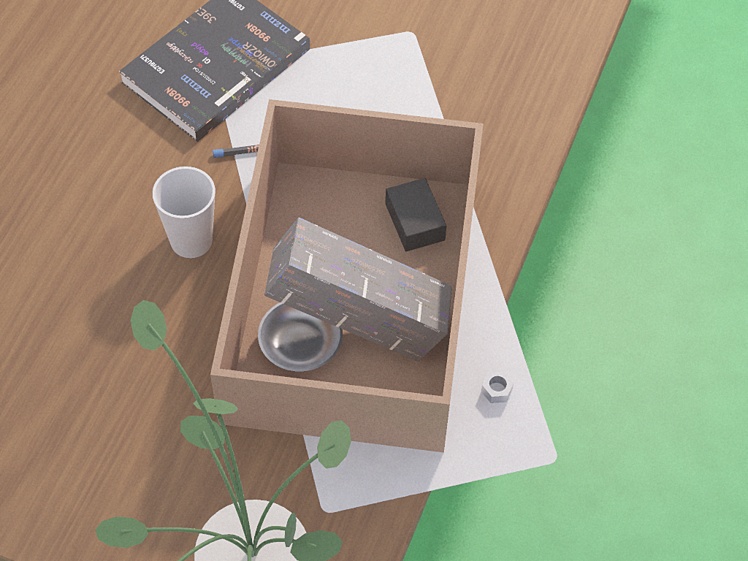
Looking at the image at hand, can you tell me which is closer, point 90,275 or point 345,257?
point 345,257

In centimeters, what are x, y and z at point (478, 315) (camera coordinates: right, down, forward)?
(12.5, 4.2, 185.9)

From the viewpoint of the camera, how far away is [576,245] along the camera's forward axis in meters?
2.730

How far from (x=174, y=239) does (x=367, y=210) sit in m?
0.245

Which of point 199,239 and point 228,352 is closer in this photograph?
point 228,352

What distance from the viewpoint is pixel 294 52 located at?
2042 millimetres

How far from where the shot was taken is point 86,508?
172.2cm

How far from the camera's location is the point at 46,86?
2.032 metres

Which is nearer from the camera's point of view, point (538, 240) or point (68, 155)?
point (68, 155)

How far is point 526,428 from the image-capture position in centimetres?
178.1

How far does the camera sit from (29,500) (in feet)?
5.662

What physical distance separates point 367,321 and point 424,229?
0.564 ft

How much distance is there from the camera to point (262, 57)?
6.670 ft

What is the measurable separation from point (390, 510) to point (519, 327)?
0.960m

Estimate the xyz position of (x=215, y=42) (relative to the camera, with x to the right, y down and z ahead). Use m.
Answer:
(-0.209, -0.313, 2.045)

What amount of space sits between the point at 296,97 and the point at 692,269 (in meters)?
0.969

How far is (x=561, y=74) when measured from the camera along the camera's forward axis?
2054mm

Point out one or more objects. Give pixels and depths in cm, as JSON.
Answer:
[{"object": "book", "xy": [214, 63], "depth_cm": 202.7}, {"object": "nut", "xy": [499, 379], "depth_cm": 180.3}]
